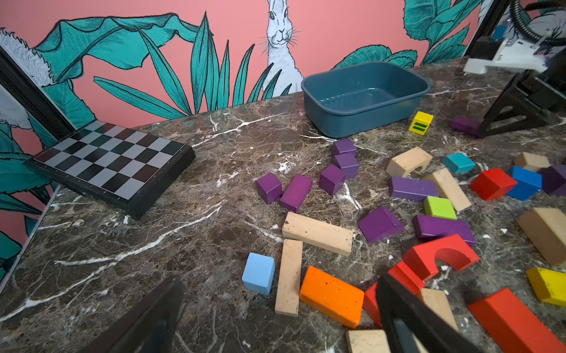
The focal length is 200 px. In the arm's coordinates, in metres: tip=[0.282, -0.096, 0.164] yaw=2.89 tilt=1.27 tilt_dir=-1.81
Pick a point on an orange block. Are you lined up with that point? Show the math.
Orange block: at (329, 294)
Spot straight below the gripper: (286, 338)
Error right in the image ~ 0.044 m
Error up in the image ~ 0.028 m
Image right, in the arm's axes = (cos(yaw), sin(yaw)) = (cos(2.89), sin(2.89)) = (-0.969, 0.249)
Image up, in the arm's axes = (-sin(yaw), cos(yaw)) = (-0.249, -0.969)
Move = error right * image right + error up * image up = 0.044 * (-0.969, 0.249) + 0.028 * (-0.249, -0.969) = (-0.050, -0.016) m
Target = tip + move = (0.282, -0.096) + (-0.050, -0.016) = (0.232, -0.112) m
Distance to move = sqrt((-0.050)**2 + (-0.016)**2) = 0.052 m
Lined up (within 0.02 m)? 0.052 >= 0.02, so no
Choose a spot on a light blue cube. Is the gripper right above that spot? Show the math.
Light blue cube: at (260, 265)
Spot straight below the gripper: (286, 338)
Error right in the image ~ -0.026 m
Error up in the image ~ 0.056 m
Image right, in the arm's axes = (cos(yaw), sin(yaw)) = (cos(2.89), sin(2.89)) = (-0.969, 0.249)
Image up, in the arm's axes = (-sin(yaw), cos(yaw)) = (-0.249, -0.969)
Move = error right * image right + error up * image up = -0.026 * (-0.969, 0.249) + 0.056 * (-0.249, -0.969) = (0.011, -0.061) m
Target = tip + move = (0.282, -0.096) + (0.011, -0.061) = (0.293, -0.157) m
Distance to move = sqrt(0.011**2 + (-0.061)**2) = 0.062 m
Lined up (within 0.02 m)? 0.062 >= 0.02, so no
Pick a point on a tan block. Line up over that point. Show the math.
Tan block: at (415, 158)
Spot straight below the gripper: (286, 338)
Error right in the image ~ 0.215 m
Error up in the image ~ 0.205 m
Image right, in the arm's axes = (cos(yaw), sin(yaw)) = (cos(2.89), sin(2.89)) = (-0.969, 0.249)
Image up, in the arm's axes = (-sin(yaw), cos(yaw)) = (-0.249, -0.969)
Move = error right * image right + error up * image up = 0.215 * (-0.969, 0.249) + 0.205 * (-0.249, -0.969) = (-0.259, -0.145) m
Target = tip + move = (0.282, -0.096) + (-0.259, -0.145) = (0.023, -0.241) m
Distance to move = sqrt((-0.259)**2 + (-0.145)**2) = 0.297 m
Lined up before moving (within 0.02 m)? 0.297 >= 0.02, so no
